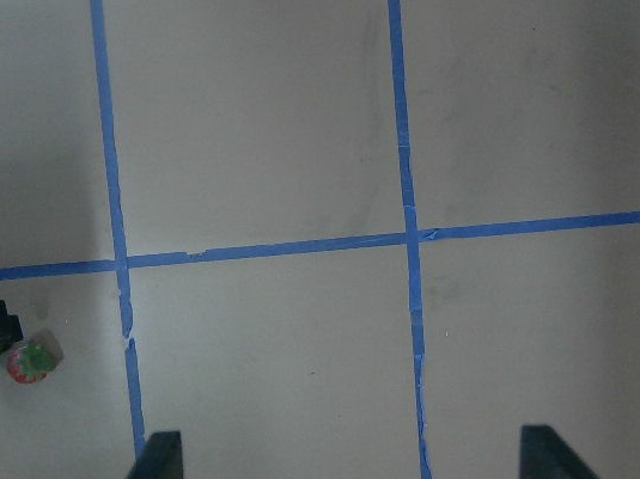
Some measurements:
> Length of the straight line joining the surface at 227,341 and the surface at 530,403?
a) 26.8 cm
b) 120.8 cm
c) 256.4 cm
d) 56.9 cm
a
> The surface at 562,292 from the surface at 623,231, distance?
a) 7.3 cm
b) 10.9 cm
c) 4.9 cm
a
> Range to the surface at 628,437?
a) 49.5 cm
b) 73.0 cm
a
> Where along the depth axis is the surface at 530,403, counting from the camera?
a) 34.2 cm
b) 48.8 cm
b
> Quick check: how far is the surface at 4,24 from the surface at 628,437?
a) 19.2 cm
b) 63.4 cm
c) 42.6 cm
d) 28.6 cm
b
> Taking 70 cm as the threshold, is the surface at 96,54 beyond it from the camera?
a) Yes
b) No
b
> From the camera, how far is the surface at 562,292?
a) 100.3 cm
b) 48.2 cm
b
> What's the range from the camera to the surface at 227,341?
a) 46.8 cm
b) 84.0 cm
c) 26.1 cm
d) 14.5 cm
a
